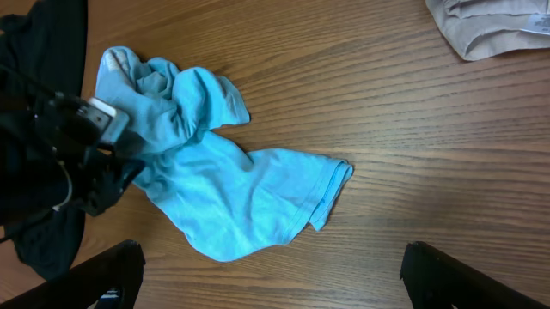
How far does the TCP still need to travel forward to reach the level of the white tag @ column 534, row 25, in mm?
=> 173
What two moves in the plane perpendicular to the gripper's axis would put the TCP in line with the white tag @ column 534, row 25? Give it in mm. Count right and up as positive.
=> +207, +72
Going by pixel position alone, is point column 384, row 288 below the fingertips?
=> yes
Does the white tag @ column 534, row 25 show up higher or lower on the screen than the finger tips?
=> higher
